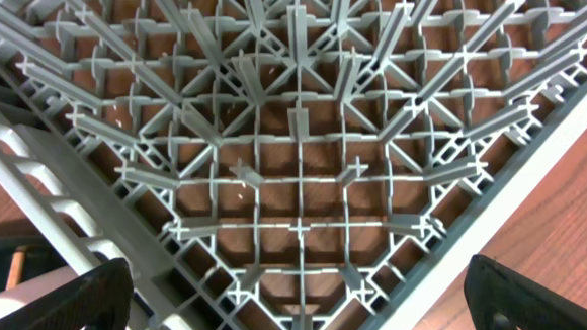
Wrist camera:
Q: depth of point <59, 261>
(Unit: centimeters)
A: 28.6 centimeters
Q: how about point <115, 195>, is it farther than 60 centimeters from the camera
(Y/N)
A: N
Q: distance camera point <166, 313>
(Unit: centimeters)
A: 21.8 centimeters
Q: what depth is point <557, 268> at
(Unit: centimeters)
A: 28.2 centimeters
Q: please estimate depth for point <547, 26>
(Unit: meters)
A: 0.289 meters
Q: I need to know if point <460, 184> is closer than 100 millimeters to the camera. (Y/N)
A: N
